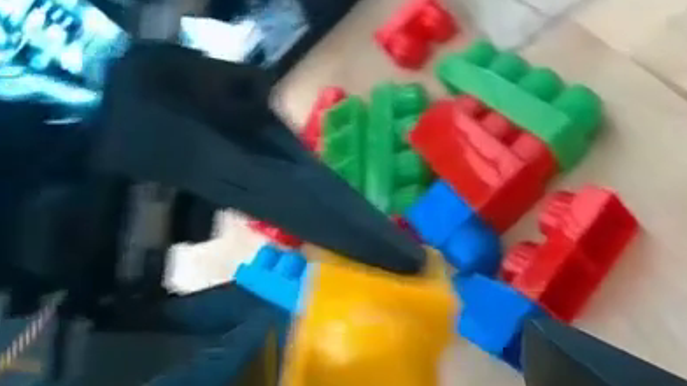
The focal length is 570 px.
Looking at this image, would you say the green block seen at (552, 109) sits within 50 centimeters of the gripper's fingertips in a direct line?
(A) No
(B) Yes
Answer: (B) Yes
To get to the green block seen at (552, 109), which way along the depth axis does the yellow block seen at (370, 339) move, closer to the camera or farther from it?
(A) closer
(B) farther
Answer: (B) farther
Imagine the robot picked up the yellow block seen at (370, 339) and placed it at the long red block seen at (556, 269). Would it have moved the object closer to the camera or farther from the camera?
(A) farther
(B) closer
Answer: (A) farther
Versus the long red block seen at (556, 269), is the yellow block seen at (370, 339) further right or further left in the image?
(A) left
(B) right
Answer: (A) left
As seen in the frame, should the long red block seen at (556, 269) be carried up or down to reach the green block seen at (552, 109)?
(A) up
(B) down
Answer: (A) up
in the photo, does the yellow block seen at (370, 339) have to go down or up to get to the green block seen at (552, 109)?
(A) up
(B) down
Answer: (A) up
